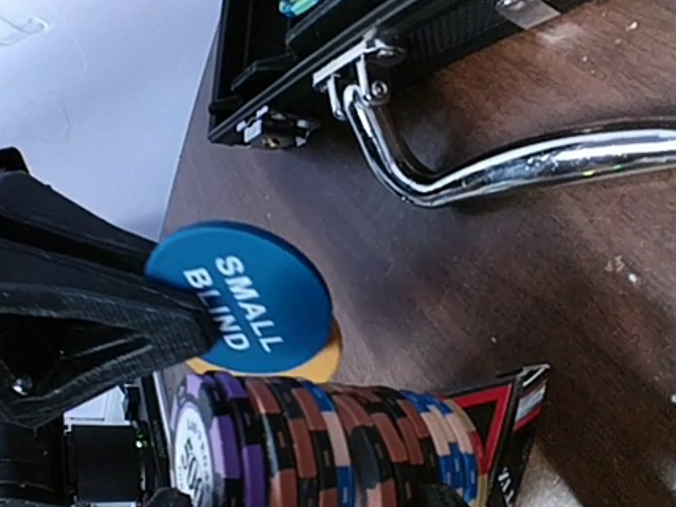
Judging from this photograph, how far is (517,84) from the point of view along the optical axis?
0.398ft

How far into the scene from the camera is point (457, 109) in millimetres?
140

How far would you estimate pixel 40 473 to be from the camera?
11.79 inches

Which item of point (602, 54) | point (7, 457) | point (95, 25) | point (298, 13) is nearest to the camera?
point (602, 54)

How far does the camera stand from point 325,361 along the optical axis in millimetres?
139

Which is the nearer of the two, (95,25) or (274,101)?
(274,101)

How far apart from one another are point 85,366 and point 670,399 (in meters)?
0.144

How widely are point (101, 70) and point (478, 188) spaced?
384 mm

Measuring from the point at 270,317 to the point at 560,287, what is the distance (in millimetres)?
68

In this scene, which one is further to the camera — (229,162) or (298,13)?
(229,162)

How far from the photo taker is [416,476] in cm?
9.4

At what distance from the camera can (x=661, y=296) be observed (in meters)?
0.088

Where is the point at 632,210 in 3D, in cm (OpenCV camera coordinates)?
(5.8, -0.8, 9.5)

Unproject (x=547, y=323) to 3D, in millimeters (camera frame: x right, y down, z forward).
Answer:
(46, 16, 111)

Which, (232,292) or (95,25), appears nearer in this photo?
(232,292)

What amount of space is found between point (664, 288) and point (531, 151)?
0.126 ft

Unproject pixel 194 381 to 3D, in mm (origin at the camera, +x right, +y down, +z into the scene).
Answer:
(-27, 24, 96)

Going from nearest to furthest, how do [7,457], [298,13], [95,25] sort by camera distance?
[298,13], [7,457], [95,25]

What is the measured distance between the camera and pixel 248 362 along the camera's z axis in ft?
0.459

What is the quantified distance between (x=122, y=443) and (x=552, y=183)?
36.1cm

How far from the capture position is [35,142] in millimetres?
410

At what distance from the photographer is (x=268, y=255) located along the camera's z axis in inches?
4.64

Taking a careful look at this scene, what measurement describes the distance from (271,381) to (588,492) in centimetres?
6.9
